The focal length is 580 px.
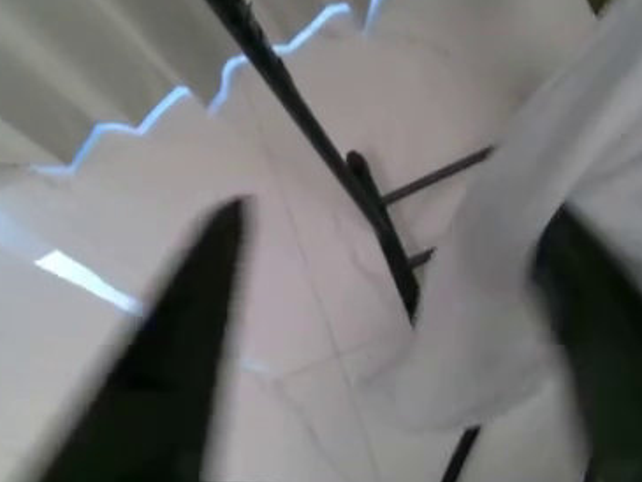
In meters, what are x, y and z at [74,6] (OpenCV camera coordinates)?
(-0.500, -0.478, 1.154)

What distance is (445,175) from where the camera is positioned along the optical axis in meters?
1.111

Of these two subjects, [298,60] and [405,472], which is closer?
[405,472]

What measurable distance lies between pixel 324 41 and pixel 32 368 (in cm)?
100.0

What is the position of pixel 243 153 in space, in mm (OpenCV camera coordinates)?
(-176, -200, 1312)

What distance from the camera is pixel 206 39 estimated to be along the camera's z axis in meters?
1.330

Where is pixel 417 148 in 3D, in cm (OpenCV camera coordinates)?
(19.9, -18.9, 116.2)

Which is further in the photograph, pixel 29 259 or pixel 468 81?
pixel 29 259

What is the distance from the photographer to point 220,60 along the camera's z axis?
4.533 ft

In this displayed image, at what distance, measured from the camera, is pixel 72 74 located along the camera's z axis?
4.216 ft

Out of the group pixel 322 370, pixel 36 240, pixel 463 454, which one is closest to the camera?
pixel 463 454

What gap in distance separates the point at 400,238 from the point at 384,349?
21.6cm

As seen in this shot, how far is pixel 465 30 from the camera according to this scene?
122.6 centimetres

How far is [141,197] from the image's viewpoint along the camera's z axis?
1360mm

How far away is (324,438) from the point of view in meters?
1.004

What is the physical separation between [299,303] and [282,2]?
0.693 m

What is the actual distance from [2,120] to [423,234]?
0.981 meters

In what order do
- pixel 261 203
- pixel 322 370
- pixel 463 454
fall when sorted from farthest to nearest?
pixel 261 203
pixel 322 370
pixel 463 454

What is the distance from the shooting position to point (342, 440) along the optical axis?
0.991 m

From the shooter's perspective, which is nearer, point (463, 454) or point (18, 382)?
point (463, 454)

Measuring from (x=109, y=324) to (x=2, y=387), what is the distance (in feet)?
0.956

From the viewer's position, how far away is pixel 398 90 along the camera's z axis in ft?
4.040

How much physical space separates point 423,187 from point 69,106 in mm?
886
